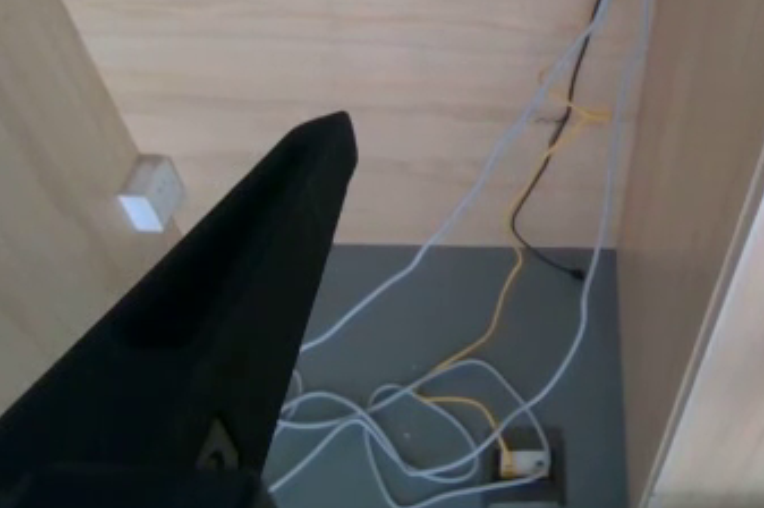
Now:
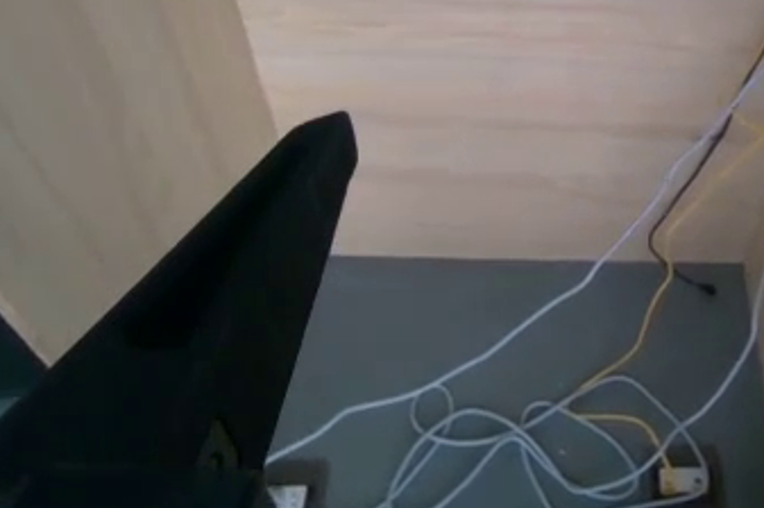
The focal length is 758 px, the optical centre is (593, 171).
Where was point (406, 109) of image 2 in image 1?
[245, 91]
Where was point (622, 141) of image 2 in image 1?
[467, 123]
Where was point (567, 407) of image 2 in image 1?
[416, 390]
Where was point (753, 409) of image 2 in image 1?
[606, 392]
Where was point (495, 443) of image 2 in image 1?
[337, 425]
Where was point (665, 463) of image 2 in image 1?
[502, 445]
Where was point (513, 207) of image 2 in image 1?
[373, 190]
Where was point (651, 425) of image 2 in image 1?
[489, 407]
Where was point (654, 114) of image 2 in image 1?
[494, 96]
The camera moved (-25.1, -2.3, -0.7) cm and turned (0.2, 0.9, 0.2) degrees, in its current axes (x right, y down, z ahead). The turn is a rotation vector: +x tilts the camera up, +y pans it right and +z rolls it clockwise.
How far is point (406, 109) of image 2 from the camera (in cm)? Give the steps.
Match in image 1: (245, 91)
Lens distortion: small
With the camera's turn undone = (245, 91) rotated by (-0.2, -0.9, -0.2) degrees = (230, 94)
Disparity in x = 230 − 406 = -176 px
Pixels from centre = 230 − 593 = -363 px
Depth = (focal length × move right − pixels from centre × move ahead) ÷ disparity = (758 × (-25.1) − (-363) × (-0.7)) ÷ (-176) = (-19025.8 − 254.1) ÷ (-176) = -19279.9 ÷ (-176) = 109.5 cm
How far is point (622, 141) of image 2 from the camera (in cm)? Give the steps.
Match in image 1: (467, 123)
Lens distortion: small
With the camera's turn undone = (467, 123) rotated by (-0.2, -0.9, -0.2) degrees = (455, 126)
Disparity in x = 455 − 622 = -167 px
Pixels from centre = 455 − 593 = -138 px
Depth = (focal length × move right − pixels from centre × move ahead) ÷ disparity = (758 × (-25.1) − (-138) × (-0.7)) ÷ (-167) = (-19025.8 − 96.6) ÷ (-167) = -19122.4 ÷ (-167) = 114.5 cm
